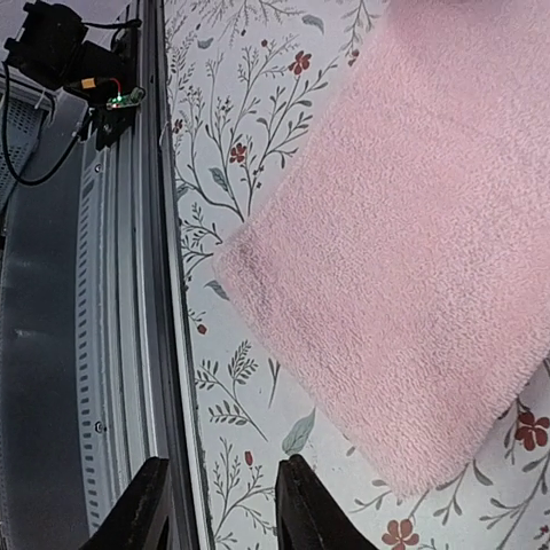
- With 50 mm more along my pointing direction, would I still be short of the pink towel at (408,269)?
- Yes.
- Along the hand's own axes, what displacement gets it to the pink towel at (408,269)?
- 82 mm right, 21 mm up and 80 mm forward.
